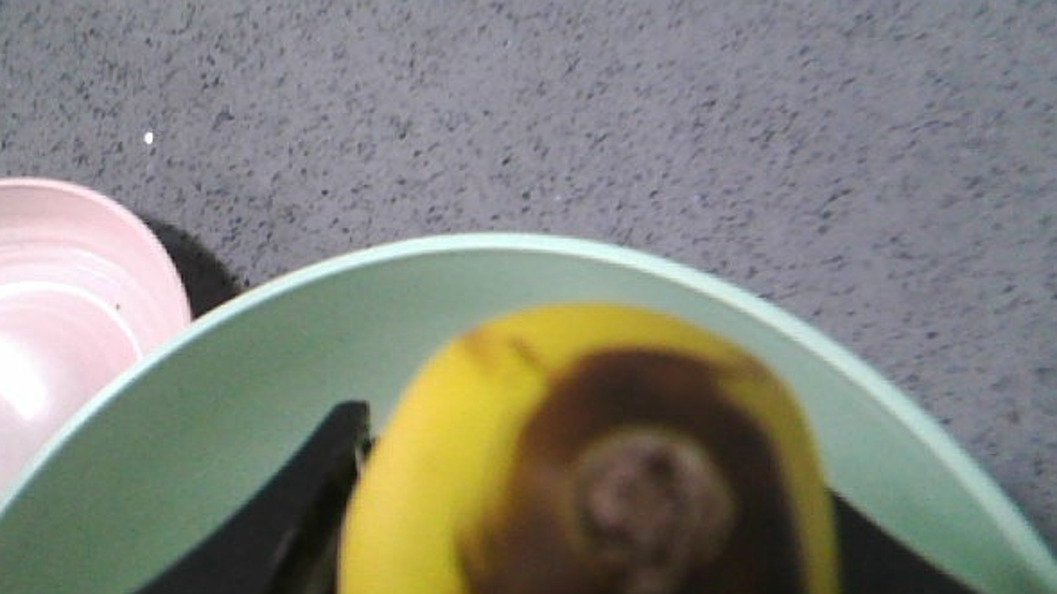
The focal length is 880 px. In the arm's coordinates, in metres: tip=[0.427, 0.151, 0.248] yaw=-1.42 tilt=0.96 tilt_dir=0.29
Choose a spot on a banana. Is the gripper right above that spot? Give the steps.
Banana: at (591, 492)
Spot straight below the gripper: (539, 464)
Offset right in the picture ≈ 0.012 m
Offset up in the picture ≈ -0.018 m
Picture right, in the arm's axes = (cos(yaw), sin(yaw)) = (cos(-1.42), sin(-1.42)) = (0.150, -0.989)
Picture up, in the arm's axes = (-sin(yaw), cos(yaw)) = (0.989, 0.150)
Move = offset right × picture right + offset up × picture up = 0.012 × (0.150, -0.989) + (-0.018) × (0.989, 0.150) = (-0.016, -0.015) m
New position = tip + move = (0.427, 0.151) + (-0.016, -0.015) = (0.411, 0.136) m
Distance to move = √((-0.016)² + (-0.015)²) = 0.022 m
Lined up (within 0.02 m)? 0.022 ≥ 0.02, so no
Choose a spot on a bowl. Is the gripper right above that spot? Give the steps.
Bowl: at (173, 447)
Spot straight below the gripper: (539, 464)
Offset right in the picture ≈ -0.087 m
Offset up in the picture ≈ 0.026 m
Picture right, in the arm's axes = (cos(yaw), sin(yaw)) = (cos(-1.42), sin(-1.42)) = (0.150, -0.989)
Picture up, in the arm's axes = (-sin(yaw), cos(yaw)) = (0.989, 0.150)
Move = offset right × picture right + offset up × picture up = -0.087 × (0.150, -0.989) + 0.026 × (0.989, 0.150) = (0.013, 0.090) m
New position = tip + move = (0.427, 0.151) + (0.013, 0.090) = (0.440, 0.241) m
Distance to move = √(0.013² + 0.090²) = 0.091 m
Lined up (within 0.02 m)? 0.091 ≥ 0.02, so no
